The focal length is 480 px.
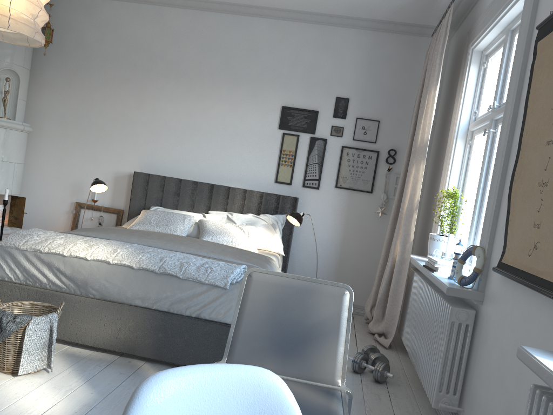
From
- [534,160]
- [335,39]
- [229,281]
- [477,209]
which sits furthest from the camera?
[335,39]

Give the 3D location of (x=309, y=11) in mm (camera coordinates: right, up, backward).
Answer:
(313, 1959, -4585)

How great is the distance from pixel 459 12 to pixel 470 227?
6.45 feet

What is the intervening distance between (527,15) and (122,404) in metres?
2.73

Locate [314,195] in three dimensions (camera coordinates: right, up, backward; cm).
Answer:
(38, 21, -476)

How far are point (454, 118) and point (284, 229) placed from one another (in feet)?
6.02

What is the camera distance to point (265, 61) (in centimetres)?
477

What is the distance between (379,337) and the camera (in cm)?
394

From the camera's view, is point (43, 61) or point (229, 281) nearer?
point (229, 281)

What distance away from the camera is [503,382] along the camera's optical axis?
79.0 inches

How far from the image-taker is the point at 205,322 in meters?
2.67

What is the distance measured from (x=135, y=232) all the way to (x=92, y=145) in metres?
1.85

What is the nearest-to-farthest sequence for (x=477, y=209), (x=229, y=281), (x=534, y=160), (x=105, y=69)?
1. (x=534, y=160)
2. (x=229, y=281)
3. (x=477, y=209)
4. (x=105, y=69)

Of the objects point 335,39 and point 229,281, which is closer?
point 229,281

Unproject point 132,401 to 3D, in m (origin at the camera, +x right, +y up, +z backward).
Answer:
(-0.20, -0.25, -0.66)

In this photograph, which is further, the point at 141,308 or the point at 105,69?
the point at 105,69

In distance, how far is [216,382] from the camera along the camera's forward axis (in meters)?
0.73

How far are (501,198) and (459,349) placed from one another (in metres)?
0.80

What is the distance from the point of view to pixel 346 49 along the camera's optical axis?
4663mm

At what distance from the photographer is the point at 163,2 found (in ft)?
15.8

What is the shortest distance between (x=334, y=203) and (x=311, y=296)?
3.02 metres

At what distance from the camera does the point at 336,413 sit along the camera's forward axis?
1.47 m

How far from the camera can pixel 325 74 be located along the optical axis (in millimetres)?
4698
